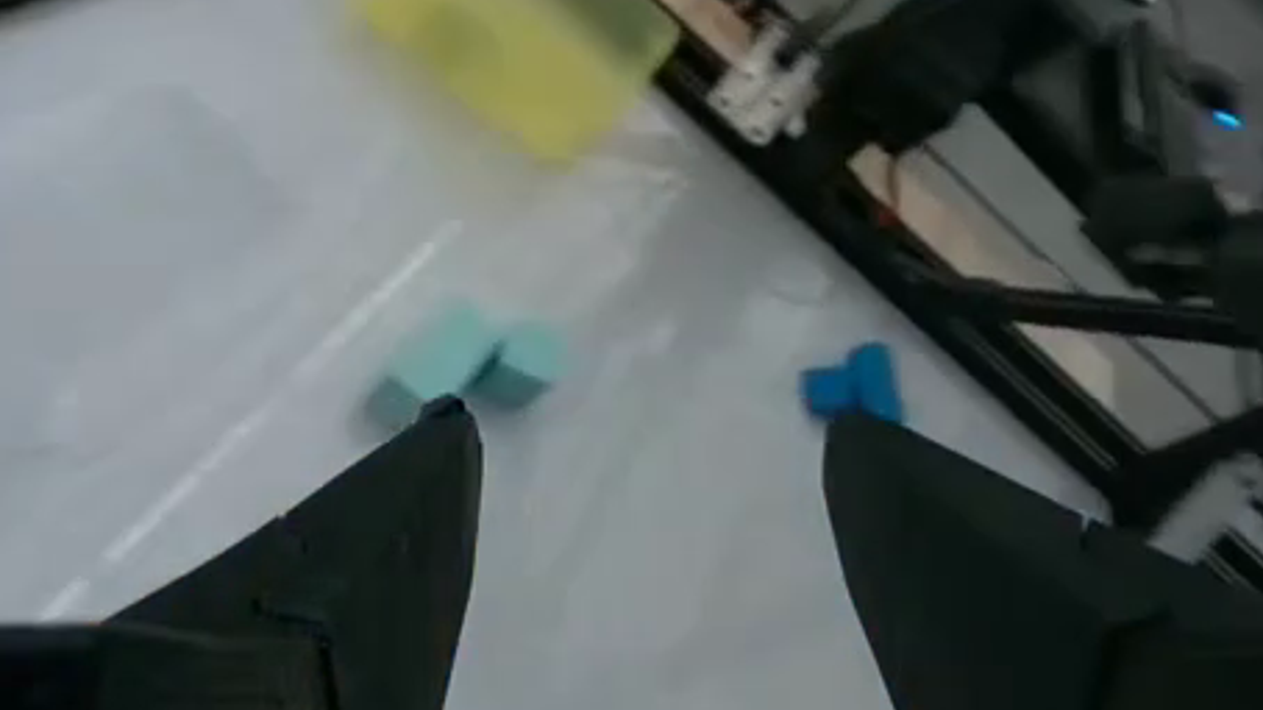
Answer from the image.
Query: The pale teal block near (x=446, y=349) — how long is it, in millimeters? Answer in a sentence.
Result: The maximum extent of the pale teal block near (x=446, y=349) is roughly 67 mm.
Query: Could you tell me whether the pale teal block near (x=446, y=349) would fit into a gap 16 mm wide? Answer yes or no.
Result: No.
